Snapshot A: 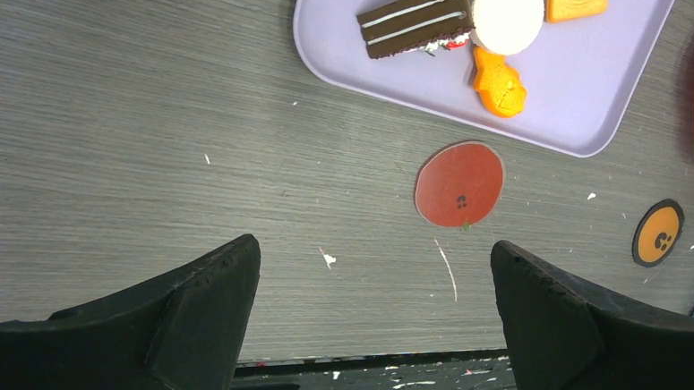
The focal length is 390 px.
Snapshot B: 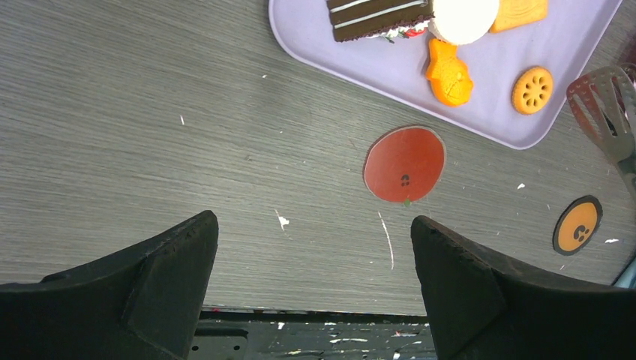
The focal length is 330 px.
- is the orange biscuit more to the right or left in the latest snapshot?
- right
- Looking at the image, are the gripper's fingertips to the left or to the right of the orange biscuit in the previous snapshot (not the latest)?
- left
